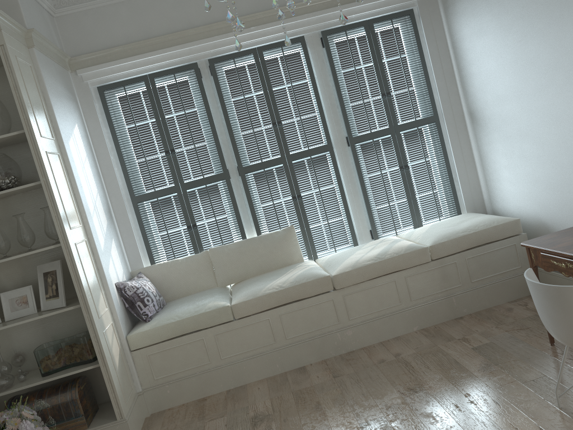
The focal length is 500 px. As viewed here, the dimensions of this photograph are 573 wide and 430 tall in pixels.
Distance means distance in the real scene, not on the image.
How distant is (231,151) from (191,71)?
769 millimetres

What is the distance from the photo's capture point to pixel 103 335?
324cm

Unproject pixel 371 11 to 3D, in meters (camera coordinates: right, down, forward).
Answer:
(0.75, -1.81, 4.41)

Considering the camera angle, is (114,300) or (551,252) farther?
(114,300)

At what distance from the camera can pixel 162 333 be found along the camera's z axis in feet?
11.8

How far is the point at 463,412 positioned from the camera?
2613 millimetres

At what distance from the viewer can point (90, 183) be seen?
12.5ft

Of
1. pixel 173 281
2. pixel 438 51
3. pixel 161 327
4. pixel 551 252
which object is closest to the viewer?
pixel 551 252

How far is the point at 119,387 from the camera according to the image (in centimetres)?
325

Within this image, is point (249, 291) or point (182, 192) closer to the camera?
point (249, 291)

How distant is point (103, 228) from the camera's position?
3.82m

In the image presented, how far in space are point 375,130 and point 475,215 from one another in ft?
3.76

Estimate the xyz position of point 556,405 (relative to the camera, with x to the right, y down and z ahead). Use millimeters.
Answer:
(1339, 942, 2460)

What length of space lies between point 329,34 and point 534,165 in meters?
2.02

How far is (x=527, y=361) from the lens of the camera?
116 inches

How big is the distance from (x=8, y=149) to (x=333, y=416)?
275cm

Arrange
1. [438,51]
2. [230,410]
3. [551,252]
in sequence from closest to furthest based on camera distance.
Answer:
[551,252] < [230,410] < [438,51]

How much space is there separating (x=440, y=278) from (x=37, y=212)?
2.99m

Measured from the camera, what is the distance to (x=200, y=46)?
4.25 m

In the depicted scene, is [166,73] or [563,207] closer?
[563,207]

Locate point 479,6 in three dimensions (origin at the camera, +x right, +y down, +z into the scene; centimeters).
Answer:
(150, -162, 385)

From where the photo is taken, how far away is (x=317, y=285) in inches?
147

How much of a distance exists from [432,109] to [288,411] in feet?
9.57
